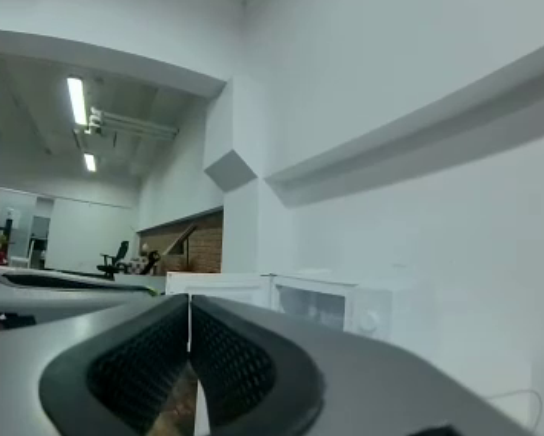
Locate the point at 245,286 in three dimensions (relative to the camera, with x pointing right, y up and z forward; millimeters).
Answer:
(-80, -228, 773)

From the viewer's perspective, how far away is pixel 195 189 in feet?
7.380

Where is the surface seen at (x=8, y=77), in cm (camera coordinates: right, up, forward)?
(-386.3, 210.8, 158.5)

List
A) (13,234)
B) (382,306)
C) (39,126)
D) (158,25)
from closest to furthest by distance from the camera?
(382,306) → (158,25) → (39,126) → (13,234)

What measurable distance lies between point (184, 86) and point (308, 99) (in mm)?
854

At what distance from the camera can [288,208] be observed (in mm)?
1323

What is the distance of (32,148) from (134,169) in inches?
113.23

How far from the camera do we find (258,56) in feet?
4.477

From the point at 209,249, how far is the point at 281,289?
151.2 centimetres

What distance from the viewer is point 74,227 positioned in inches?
171.57

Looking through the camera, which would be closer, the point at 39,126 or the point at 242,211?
the point at 242,211

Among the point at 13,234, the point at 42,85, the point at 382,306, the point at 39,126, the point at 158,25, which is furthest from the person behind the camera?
the point at 13,234

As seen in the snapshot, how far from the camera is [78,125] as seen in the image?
2.586 meters

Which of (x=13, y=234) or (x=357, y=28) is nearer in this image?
(x=357, y=28)

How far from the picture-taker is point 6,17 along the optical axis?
41.1 cm

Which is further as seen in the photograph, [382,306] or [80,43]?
[80,43]

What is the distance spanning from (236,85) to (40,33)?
47.86 inches

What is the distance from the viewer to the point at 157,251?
3860 millimetres

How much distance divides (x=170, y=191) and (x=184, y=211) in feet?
2.664

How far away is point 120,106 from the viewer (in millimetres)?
2818

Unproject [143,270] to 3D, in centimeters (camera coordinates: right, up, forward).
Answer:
(-204.9, -94.1, 339.4)

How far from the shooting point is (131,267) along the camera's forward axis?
11.694ft

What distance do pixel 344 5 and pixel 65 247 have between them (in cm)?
654.9
